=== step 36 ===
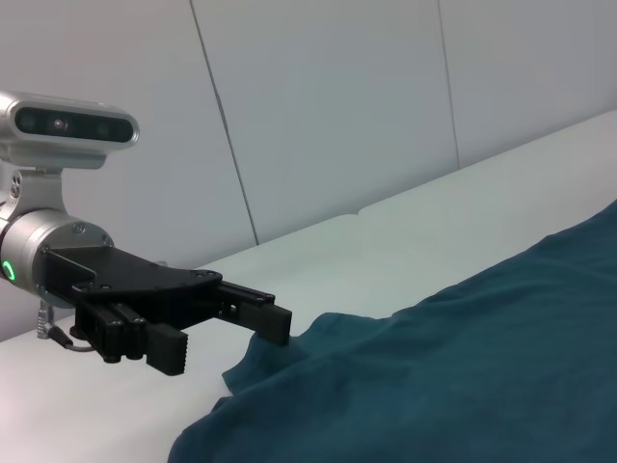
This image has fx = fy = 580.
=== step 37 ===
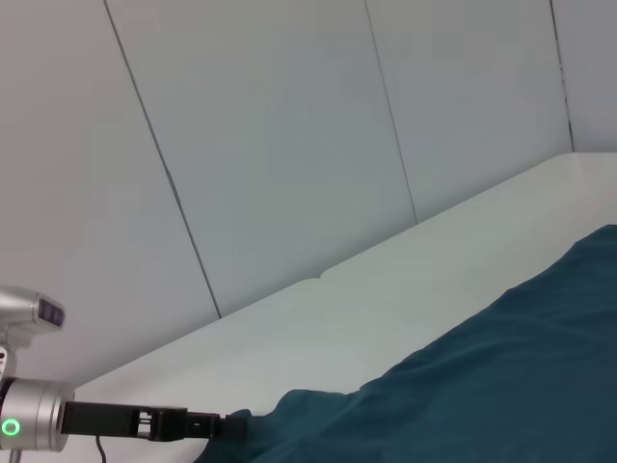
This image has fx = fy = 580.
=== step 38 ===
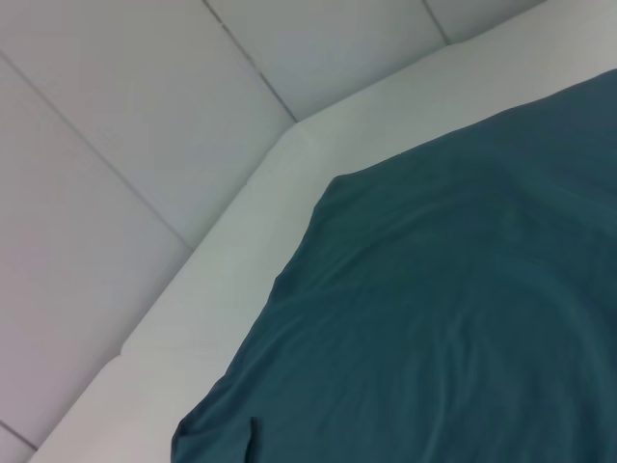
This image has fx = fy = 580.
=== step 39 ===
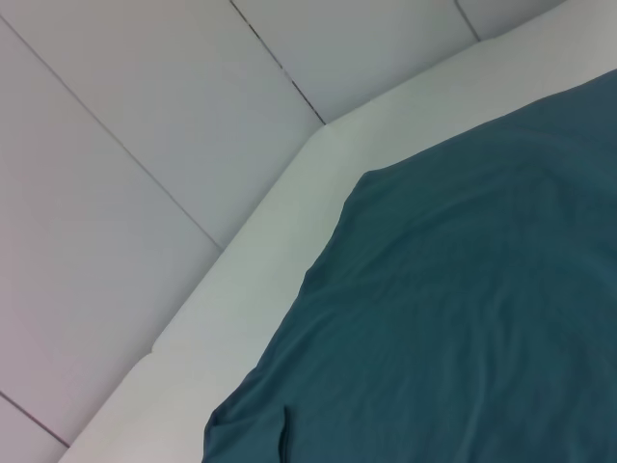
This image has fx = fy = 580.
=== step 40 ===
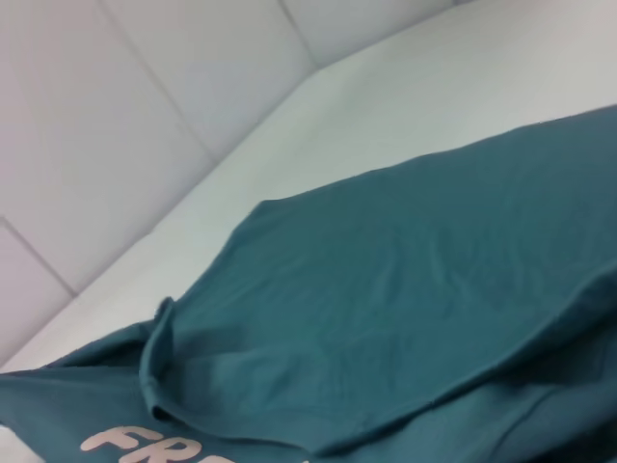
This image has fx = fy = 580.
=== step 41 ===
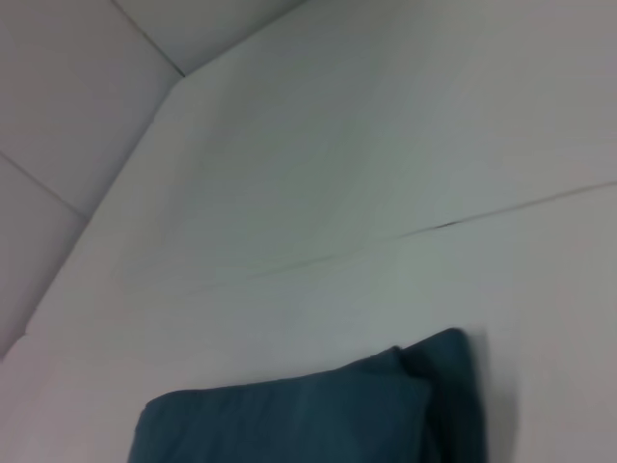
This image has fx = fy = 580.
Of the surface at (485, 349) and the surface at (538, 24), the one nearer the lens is the surface at (485, 349).
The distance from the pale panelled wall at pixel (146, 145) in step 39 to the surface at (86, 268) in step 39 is 22.4 cm.
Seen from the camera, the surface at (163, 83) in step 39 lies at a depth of 99.5 cm.
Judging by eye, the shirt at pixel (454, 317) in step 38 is 44.5 cm from the camera.
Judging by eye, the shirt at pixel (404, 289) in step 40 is 44.8 cm from the camera.
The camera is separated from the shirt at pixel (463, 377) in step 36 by 48.2 cm.
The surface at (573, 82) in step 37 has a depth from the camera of 109.3 cm.
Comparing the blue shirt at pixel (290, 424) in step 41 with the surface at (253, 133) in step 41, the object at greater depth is the surface at (253, 133) in step 41.
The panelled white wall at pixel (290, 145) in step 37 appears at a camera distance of 90.6 cm.
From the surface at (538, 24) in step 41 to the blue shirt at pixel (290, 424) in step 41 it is 38.2 cm.
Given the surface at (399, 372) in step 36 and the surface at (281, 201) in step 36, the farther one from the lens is the surface at (281, 201) in step 36.
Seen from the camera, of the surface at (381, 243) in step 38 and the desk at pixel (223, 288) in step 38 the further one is the desk at pixel (223, 288) in step 38.
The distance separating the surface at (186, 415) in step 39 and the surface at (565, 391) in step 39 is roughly 42.7 cm.
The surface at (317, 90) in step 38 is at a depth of 112.9 cm.
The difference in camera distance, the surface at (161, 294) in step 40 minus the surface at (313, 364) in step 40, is 31.3 cm.
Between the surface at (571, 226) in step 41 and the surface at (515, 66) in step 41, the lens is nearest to the surface at (571, 226) in step 41.
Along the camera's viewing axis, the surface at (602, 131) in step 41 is 37.8 cm out.
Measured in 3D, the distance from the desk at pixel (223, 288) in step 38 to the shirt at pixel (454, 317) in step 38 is 41.6 cm.
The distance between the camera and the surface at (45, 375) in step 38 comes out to 84.0 cm.
